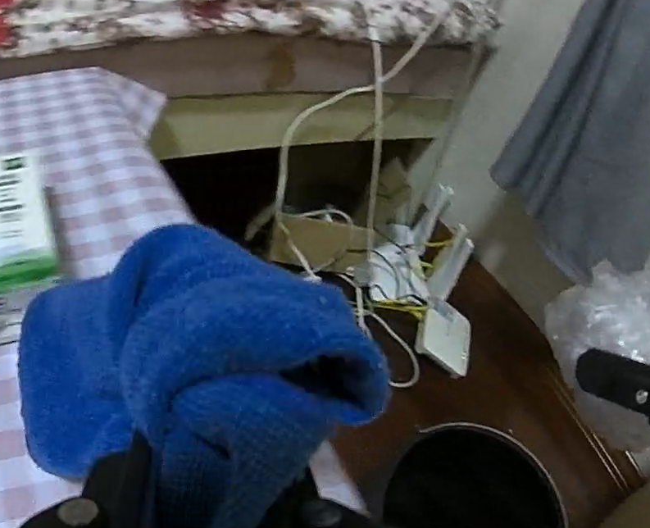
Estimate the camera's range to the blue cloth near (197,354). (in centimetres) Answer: It's 7.5 centimetres away.
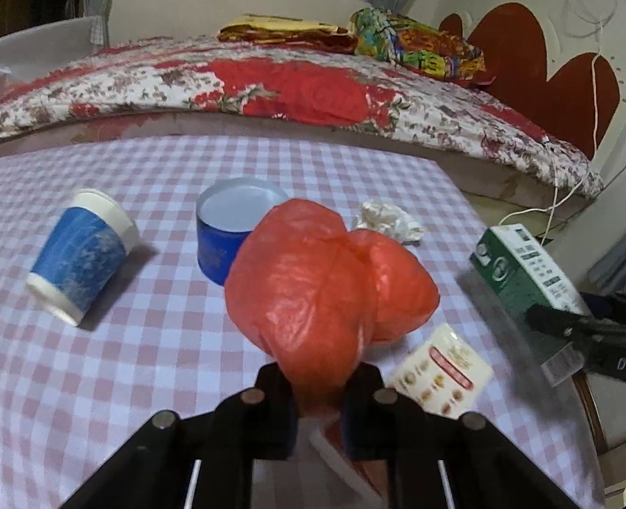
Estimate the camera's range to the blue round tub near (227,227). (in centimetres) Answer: It's 18.4 centimetres away.
